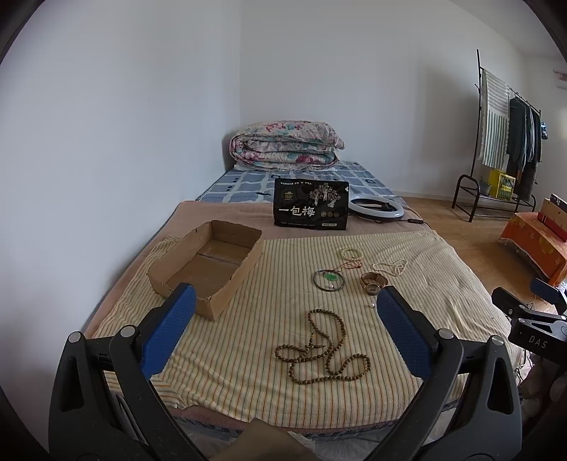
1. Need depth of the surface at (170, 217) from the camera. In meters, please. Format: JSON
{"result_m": 0.733}
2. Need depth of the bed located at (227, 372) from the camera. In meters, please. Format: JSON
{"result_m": 0.275}
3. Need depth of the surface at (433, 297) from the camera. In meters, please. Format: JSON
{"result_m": 0.395}
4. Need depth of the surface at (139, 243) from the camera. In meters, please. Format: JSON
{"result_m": 0.562}
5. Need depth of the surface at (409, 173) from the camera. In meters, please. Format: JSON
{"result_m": 1.866}
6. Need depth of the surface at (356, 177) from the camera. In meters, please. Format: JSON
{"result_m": 1.352}
